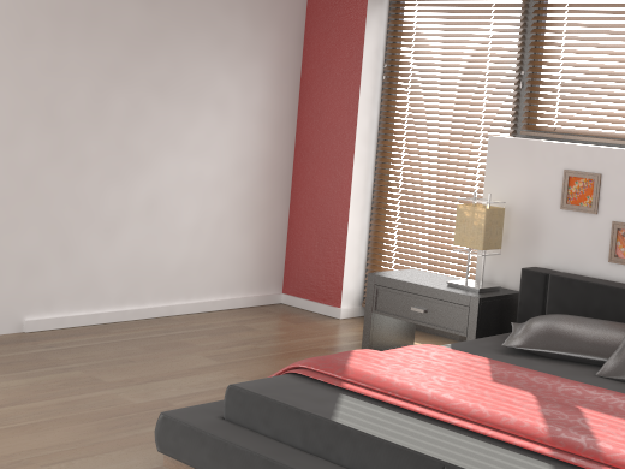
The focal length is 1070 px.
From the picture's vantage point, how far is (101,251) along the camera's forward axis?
5770 millimetres

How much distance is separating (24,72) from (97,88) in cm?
45

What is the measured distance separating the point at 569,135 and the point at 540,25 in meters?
0.62

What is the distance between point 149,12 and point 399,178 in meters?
1.80

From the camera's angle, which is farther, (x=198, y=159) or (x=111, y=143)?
(x=198, y=159)

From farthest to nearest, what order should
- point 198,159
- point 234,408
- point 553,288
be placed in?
1. point 198,159
2. point 553,288
3. point 234,408

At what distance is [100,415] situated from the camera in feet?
14.0

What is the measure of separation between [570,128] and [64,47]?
2.70 meters

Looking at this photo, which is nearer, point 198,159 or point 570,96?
point 570,96

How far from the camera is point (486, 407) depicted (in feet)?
11.6

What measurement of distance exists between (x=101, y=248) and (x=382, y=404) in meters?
2.58

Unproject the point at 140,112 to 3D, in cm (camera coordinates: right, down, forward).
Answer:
(-95, -67, 581)

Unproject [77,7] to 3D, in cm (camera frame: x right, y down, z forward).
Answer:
(-122, -117, 541)

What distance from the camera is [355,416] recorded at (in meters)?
3.48

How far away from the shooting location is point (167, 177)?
237 inches

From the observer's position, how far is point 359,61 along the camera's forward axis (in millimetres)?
6374

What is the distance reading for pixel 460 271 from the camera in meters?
6.14

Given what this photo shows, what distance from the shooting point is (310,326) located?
6.25 meters

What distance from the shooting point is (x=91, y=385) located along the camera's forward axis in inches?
183

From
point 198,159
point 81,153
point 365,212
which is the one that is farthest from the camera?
point 365,212

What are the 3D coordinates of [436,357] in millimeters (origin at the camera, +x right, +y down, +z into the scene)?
(490, 483, 4277)

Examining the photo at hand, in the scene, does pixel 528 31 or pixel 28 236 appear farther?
pixel 528 31

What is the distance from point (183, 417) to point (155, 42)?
8.98 feet
